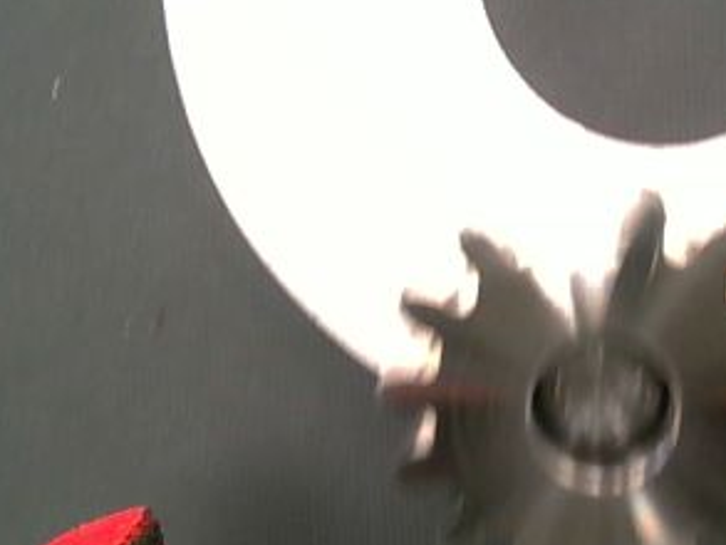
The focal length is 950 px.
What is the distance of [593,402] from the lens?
10.3cm

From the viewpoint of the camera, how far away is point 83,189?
5.95 inches

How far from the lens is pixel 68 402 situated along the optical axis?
0.157 m

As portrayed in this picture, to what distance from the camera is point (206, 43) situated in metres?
0.137

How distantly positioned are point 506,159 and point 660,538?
0.057 meters

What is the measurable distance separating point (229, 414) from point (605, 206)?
6.6 cm

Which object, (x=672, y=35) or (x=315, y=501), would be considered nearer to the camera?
(x=672, y=35)

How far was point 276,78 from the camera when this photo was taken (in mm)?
136

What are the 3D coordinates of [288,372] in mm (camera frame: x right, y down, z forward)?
(-11, 15, 148)

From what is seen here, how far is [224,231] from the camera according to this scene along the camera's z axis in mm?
147

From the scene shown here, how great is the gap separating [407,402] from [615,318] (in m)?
0.025

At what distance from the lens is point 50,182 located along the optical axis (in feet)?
0.499

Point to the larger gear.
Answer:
(605, 409)

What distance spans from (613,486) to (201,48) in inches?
3.22

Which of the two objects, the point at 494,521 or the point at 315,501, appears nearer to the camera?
the point at 494,521

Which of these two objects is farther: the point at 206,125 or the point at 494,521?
the point at 206,125

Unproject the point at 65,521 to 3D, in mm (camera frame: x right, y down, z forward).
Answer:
(-46, 39, 160)

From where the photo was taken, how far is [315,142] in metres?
0.136
